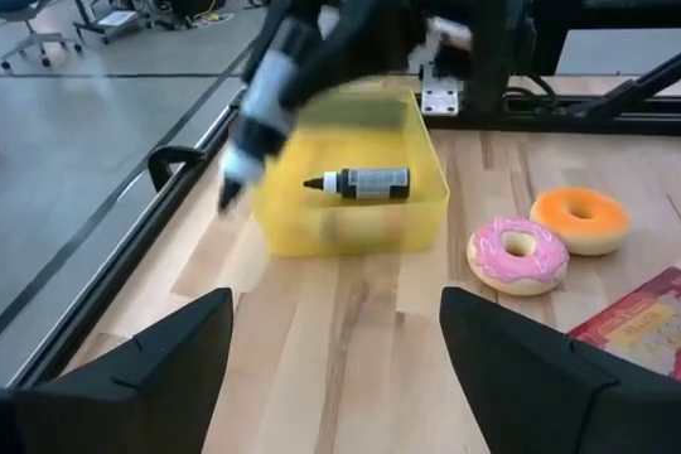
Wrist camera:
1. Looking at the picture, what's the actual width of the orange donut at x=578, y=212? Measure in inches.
approximately 3.1 inches
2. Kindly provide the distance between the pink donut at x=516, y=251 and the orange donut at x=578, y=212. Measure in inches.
approximately 3.2 inches
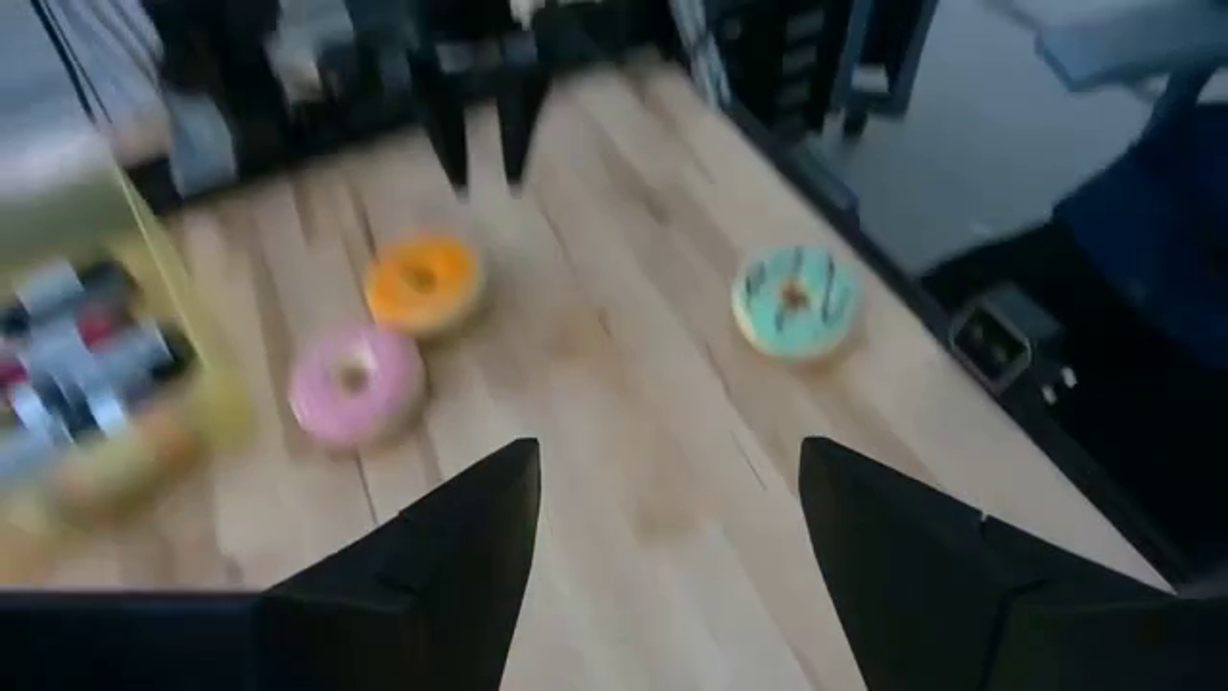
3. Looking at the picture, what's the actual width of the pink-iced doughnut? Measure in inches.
approximately 3.2 inches
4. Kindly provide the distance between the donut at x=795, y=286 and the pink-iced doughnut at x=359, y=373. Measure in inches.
approximately 11.0 inches
